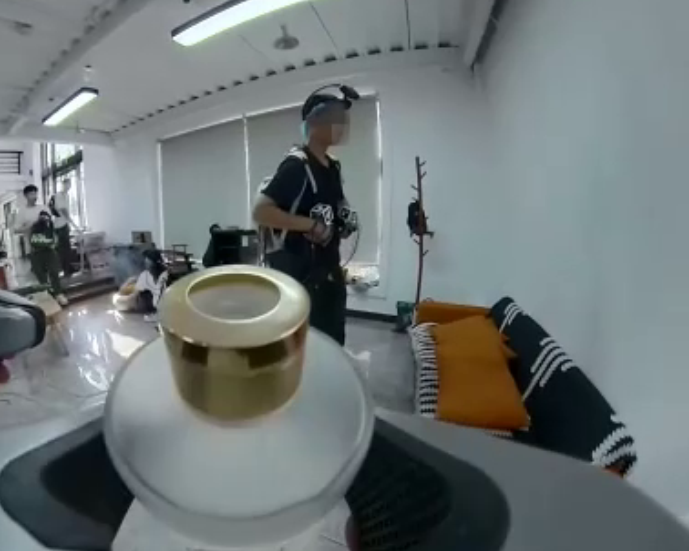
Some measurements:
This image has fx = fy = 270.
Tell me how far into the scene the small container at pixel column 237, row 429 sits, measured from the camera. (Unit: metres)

Roughly 0.05 metres.

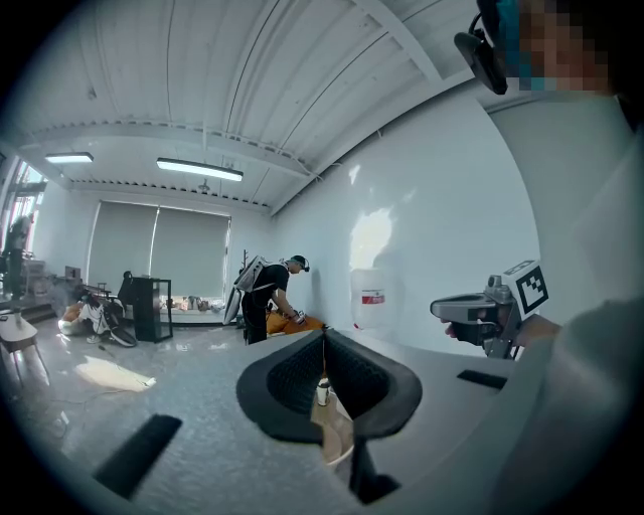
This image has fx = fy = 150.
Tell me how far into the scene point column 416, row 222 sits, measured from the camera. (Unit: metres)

Roughly 1.05 metres.

